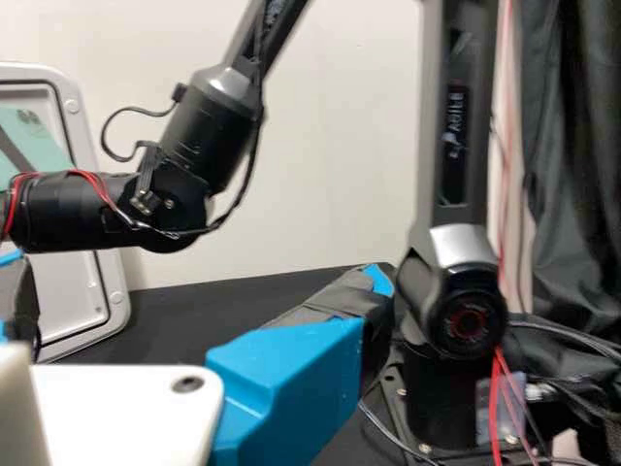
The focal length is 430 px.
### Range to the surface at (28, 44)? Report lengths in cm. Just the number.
62.3

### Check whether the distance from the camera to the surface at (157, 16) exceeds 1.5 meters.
no

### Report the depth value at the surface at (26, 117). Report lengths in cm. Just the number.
35.6

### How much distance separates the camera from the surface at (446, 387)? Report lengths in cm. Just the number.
33.4

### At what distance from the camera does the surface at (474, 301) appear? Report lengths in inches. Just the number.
11.7

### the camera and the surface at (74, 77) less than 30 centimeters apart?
no

